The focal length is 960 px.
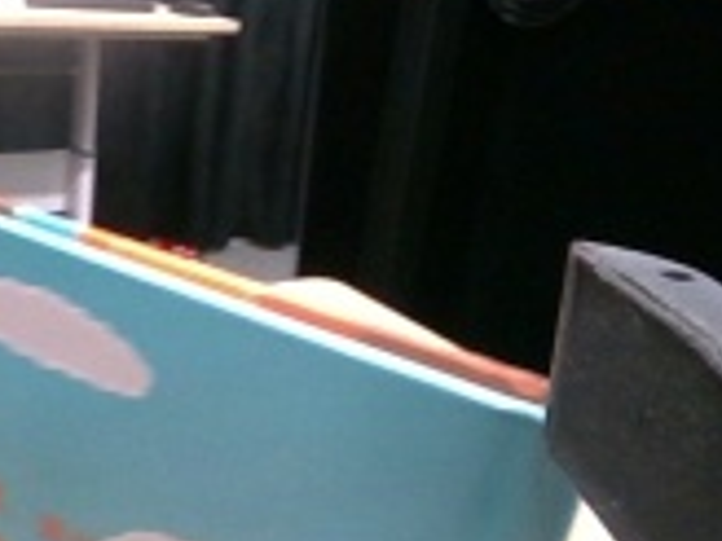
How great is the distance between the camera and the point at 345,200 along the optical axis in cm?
179.1

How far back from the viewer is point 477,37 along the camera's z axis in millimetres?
1745

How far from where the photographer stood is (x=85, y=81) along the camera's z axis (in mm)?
2064

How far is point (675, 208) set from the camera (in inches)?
60.59

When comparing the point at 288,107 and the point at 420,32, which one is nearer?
the point at 420,32

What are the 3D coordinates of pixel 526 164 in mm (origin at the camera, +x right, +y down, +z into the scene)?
(270, -181, 1721)

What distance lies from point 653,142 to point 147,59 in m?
1.391

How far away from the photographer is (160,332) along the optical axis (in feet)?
0.456

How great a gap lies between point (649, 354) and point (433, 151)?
5.588ft

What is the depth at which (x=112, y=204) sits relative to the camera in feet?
8.310

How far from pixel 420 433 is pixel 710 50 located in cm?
147.3

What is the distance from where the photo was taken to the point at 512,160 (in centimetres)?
174.0

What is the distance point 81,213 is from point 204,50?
68.0 cm

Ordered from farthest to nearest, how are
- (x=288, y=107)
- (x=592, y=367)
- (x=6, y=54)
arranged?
(x=288, y=107)
(x=6, y=54)
(x=592, y=367)

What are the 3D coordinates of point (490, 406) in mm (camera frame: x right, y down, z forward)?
(15, 16, 118)

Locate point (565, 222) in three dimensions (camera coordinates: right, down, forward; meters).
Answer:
(0.324, -0.080, 1.677)

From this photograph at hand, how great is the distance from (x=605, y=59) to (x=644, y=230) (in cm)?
27.4

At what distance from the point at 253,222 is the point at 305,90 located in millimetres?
425

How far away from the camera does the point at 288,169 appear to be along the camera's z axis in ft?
9.628

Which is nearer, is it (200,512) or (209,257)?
(200,512)

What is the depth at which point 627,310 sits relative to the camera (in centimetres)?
9.1

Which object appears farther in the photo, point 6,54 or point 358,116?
point 6,54

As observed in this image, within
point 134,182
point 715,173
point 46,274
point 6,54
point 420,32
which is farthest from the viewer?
point 134,182
